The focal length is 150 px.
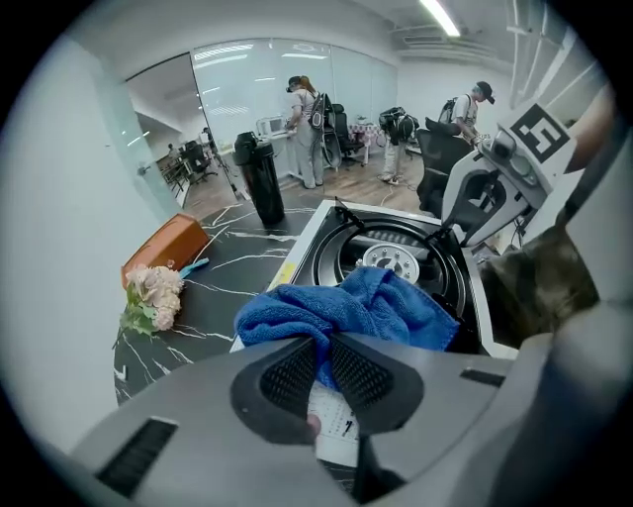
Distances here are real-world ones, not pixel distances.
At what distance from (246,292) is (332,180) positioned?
2.292 m

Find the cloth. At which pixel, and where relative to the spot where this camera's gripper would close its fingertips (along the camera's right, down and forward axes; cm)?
(346, 307), offset (1.2, -1.5, -0.3)

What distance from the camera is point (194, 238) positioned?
323 millimetres

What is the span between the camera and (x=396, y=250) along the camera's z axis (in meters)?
0.181

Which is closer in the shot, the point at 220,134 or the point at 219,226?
the point at 219,226

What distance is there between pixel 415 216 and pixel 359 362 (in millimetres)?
245

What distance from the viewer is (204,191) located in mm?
2749

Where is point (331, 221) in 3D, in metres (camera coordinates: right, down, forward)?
(0.019, -0.053, 0.227)

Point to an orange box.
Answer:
[163, 248]

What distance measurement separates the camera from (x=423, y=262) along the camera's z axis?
16.4cm

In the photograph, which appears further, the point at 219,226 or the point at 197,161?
the point at 197,161

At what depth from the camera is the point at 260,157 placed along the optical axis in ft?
0.844

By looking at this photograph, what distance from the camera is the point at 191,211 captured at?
220.2cm

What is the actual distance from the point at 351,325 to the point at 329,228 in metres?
0.146

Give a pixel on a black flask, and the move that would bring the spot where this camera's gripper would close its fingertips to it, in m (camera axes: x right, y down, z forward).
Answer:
(259, 178), offset (-0.138, -0.221, 0.182)

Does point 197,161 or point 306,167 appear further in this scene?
point 197,161

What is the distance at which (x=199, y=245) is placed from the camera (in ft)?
1.117

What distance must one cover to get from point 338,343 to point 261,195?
341 mm

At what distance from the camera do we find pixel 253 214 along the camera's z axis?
16.70 inches

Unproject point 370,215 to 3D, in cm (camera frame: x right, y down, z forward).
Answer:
(8.3, -6.6, 23.3)
